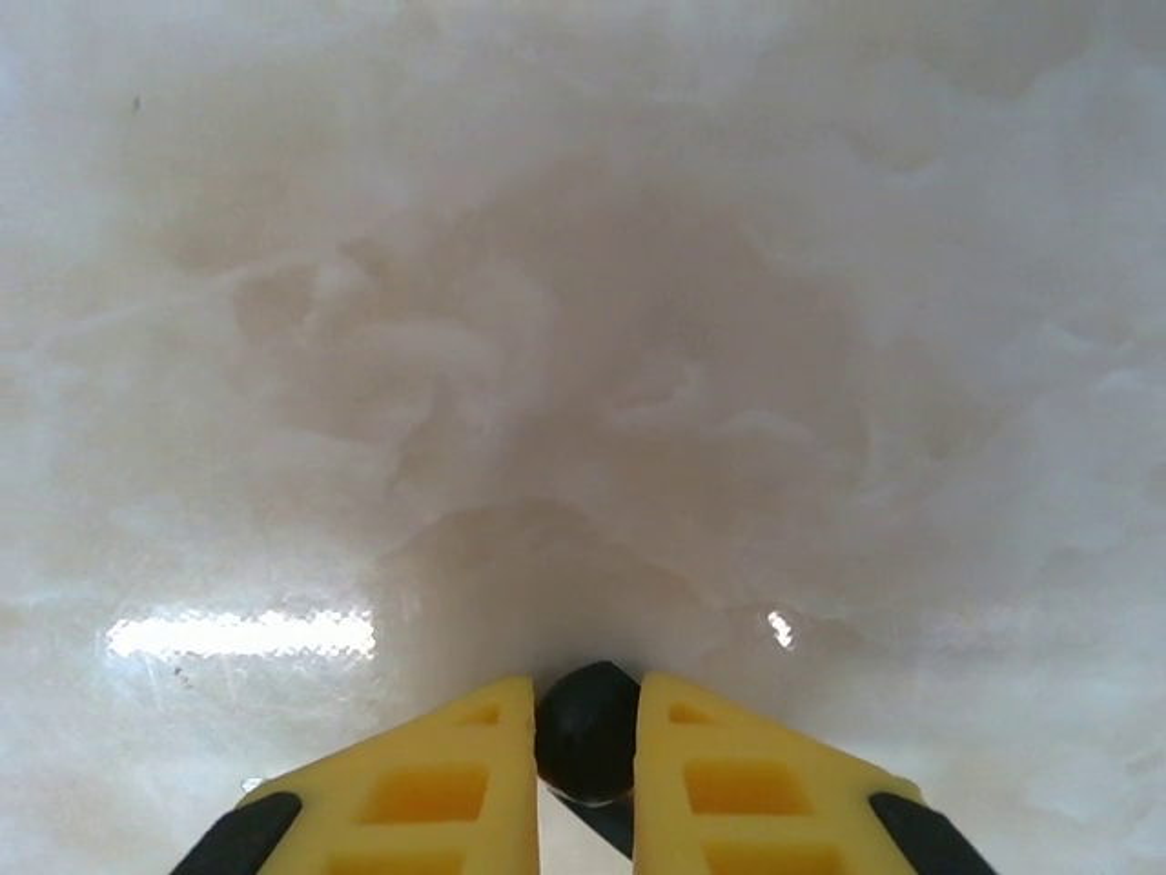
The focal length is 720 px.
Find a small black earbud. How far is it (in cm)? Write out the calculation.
Position in the image: (587, 733)
Opposite edges: (587, 666), (587, 806)
Size in pixels = 806 − 666 = 140 px
True size ≈ 1.8 cm
Depth = focal length × true size / size in pixels = 720 × 1.8 / 140 = 9.3 cm
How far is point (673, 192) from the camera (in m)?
0.079
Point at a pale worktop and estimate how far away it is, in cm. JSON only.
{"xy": [583, 274], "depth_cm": 8.1}
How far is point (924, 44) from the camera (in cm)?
7.6
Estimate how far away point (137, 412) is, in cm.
8.2
